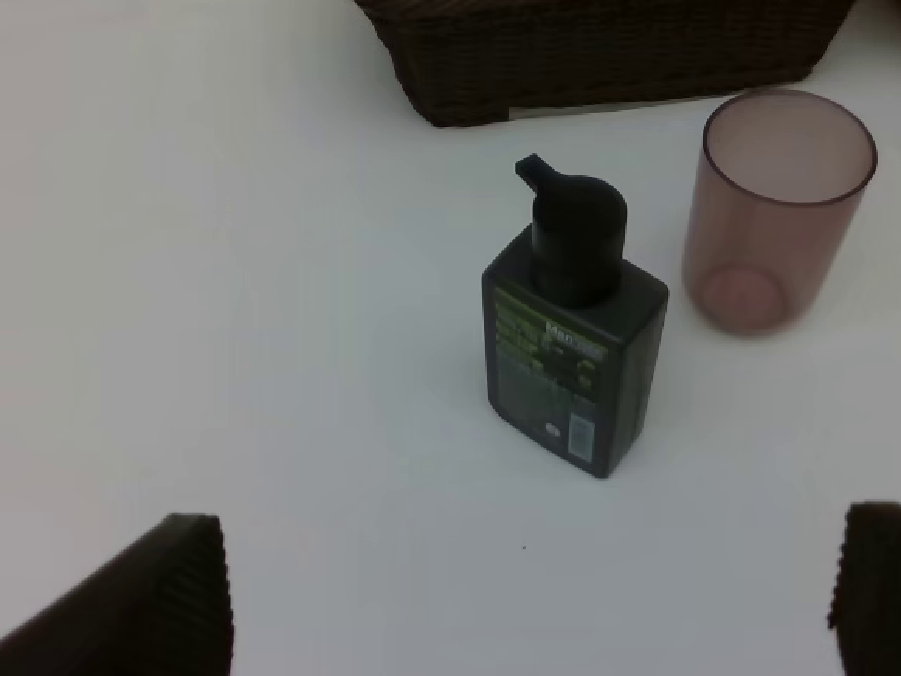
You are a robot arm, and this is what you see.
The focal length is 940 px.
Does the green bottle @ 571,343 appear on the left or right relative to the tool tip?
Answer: Right.
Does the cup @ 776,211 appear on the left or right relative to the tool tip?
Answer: Right.
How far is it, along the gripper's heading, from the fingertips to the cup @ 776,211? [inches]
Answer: 9.7 in.
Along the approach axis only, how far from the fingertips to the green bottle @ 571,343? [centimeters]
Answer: 19.8 cm.
